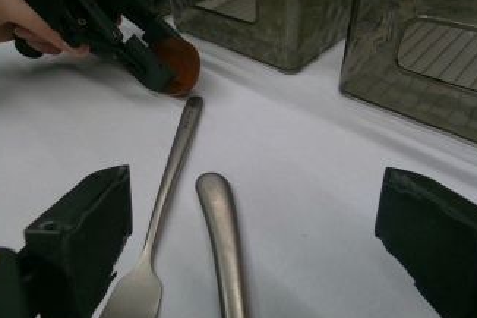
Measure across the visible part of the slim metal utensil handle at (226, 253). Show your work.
Physical size ≈ 1.2 cm
Opposite edges: (214, 256), (240, 251)
Size in pixels = √((240 − 214)² + (256 − 251)²) = 26 px
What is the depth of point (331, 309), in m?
0.126
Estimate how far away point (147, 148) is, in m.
0.205
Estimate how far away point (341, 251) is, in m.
0.142
